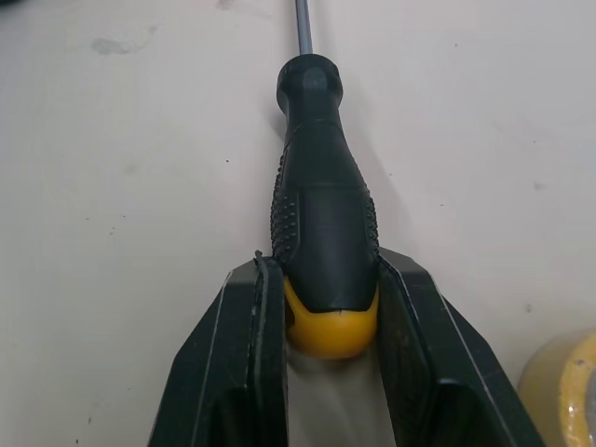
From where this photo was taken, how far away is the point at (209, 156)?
113 mm from the camera.

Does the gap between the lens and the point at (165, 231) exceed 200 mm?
no

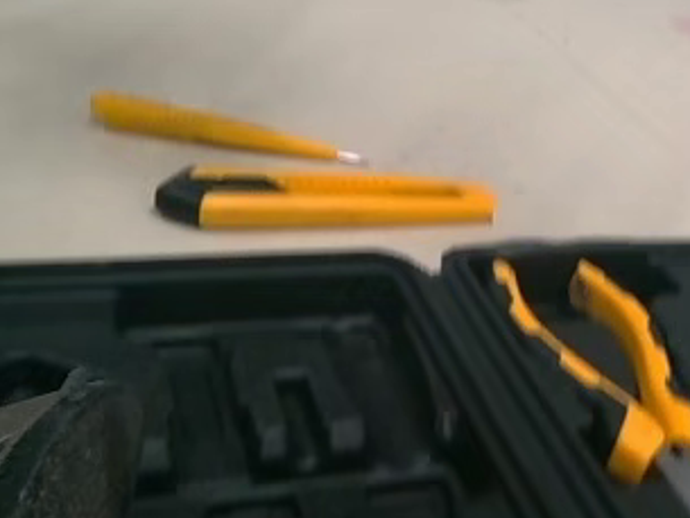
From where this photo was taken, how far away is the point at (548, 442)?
229 mm from the camera.

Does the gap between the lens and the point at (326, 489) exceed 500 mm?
no

